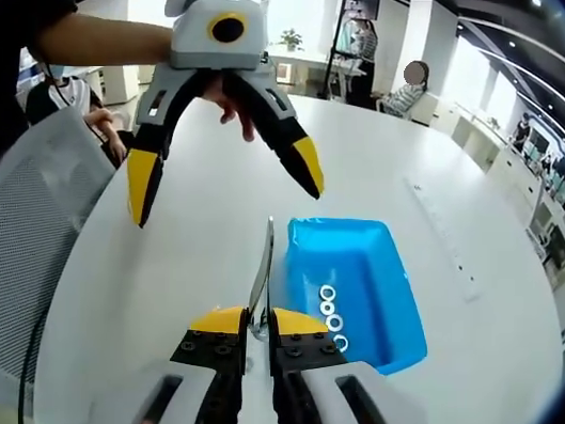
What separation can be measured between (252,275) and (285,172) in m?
0.200

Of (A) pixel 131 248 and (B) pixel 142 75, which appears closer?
(A) pixel 131 248

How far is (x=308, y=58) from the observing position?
1.920m

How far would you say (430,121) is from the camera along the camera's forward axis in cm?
292.5

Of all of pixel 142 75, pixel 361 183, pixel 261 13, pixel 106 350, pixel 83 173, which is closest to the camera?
pixel 261 13

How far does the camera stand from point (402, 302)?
0.199 m

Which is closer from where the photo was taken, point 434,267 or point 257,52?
point 257,52

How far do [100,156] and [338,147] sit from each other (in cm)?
47.9

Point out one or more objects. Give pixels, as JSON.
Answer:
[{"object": "mesh chair", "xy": [14, 267]}, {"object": "tweezers", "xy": [265, 267]}]

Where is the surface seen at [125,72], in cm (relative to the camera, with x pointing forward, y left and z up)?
(211.7, 213.3, 196.6)

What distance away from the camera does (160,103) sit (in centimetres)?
12.7

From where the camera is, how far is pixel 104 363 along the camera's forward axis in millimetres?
129

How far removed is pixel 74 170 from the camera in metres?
0.237

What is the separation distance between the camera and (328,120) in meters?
0.598

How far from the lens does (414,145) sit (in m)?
0.604

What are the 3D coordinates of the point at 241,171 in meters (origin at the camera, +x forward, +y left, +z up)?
(0.365, 0.067, 0.067)

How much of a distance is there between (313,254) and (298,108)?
51.1cm

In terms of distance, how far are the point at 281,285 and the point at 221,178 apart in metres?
0.196
